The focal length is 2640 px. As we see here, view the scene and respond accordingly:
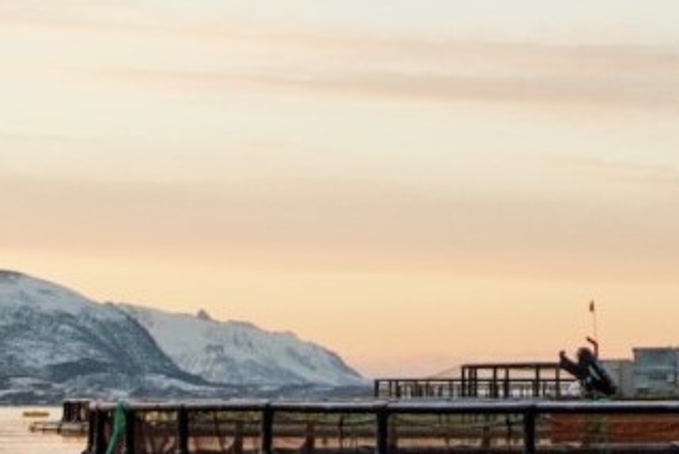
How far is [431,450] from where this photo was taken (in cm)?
5358

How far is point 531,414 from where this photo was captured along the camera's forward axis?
39.4 m

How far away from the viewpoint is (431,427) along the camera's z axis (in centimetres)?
6520

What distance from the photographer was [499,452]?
56022mm

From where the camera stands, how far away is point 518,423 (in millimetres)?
65267
